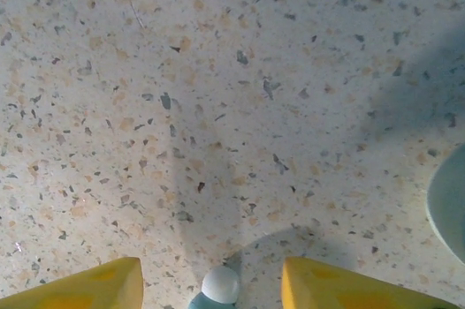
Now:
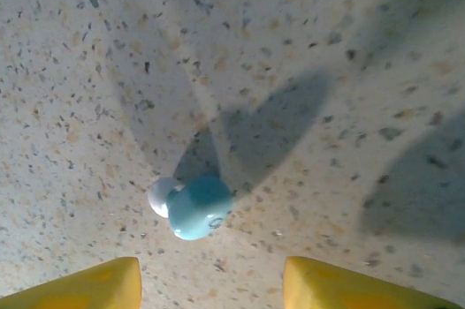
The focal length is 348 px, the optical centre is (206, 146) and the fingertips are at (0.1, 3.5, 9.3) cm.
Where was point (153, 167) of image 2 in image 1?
[168, 269]
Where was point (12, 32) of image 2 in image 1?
[35, 73]
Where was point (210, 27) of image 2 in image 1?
[278, 184]
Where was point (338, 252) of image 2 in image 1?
out of view
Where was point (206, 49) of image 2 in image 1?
[266, 198]
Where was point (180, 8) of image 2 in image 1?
[258, 155]
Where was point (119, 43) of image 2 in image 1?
[179, 153]
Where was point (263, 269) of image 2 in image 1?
out of view
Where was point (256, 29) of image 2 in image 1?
[316, 203]
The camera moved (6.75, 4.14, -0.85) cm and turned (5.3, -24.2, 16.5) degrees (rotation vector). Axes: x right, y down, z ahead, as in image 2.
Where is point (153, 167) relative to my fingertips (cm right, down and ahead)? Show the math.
Same point in image 1: (168, 269)
Lens distortion: small
Without the rotation = (168, 269) rotated by (-5.3, 24.2, -16.5) degrees = (365, 300)
Shift in x = 365 − 153 = 212 px
Pixels from centre = 365 − 206 = 159 px
Depth = (focal length × move right − pixels from centre × move ahead) ÷ shift = (348 × 6.75 − 159 × (-0.85)) ÷ 212 = (2349 − (-135.15)) ÷ 212 = 2484.15 ÷ 212 = 11.7 cm
Right of the camera = (x − centre x) × depth ÷ focal length = (153 − 206) × 11.7 ÷ 348 = -1.8 cm
Down from the camera = (y − centre y) × depth ÷ focal length = (167 − 146) × 11.7 ÷ 348 = 0.7 cm
From the fingertips = (right, down, depth) − fingertips = (-1.8, 0.7, 11.7) − (0.1, 3.5, 9.3) = (-1.9, -2.8, 2.4) cm
Is that point where the fingertips would close? no
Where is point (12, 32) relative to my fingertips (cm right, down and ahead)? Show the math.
Same point in image 1: (35, 73)
Lens distortion: small
Without the rotation = (35, 73) rotated by (-5.3, 24.2, -16.5) degrees = (186, 138)
Shift in x = 186 − 12 = 174 px
Pixels from centre = 186 − 206 = -20 px
Depth = (focal length × move right − pixels from centre × move ahead) ÷ shift = (348 × 6.75 − (-20) × (-0.85)) ÷ 174 = (2349 − 17) ÷ 174 = 2332 ÷ 174 = 13.4 cm
Right of the camera ≈ -7.6 cm
Down from the camera ≈ -4.5 cm
From the fingertips = (right, down, depth) − fingertips = (-7.6, -4.5, 13.4) − (0.1, 3.5, 9.3) = (-7.7, -8.0, 4.1) cm
Is that point where the fingertips would close? no
